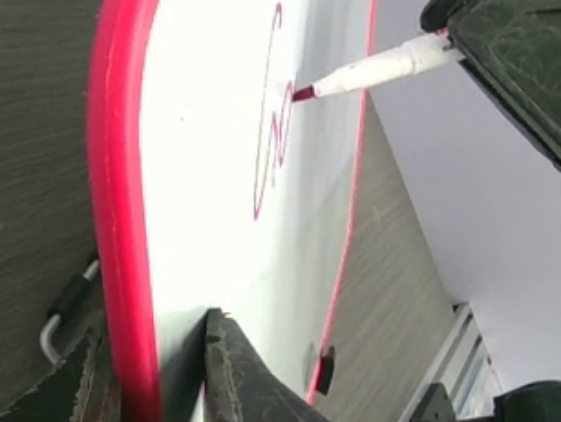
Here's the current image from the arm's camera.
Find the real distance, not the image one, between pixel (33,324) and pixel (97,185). 22.9 cm
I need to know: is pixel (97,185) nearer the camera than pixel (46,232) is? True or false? True
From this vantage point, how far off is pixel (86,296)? 32.9 cm
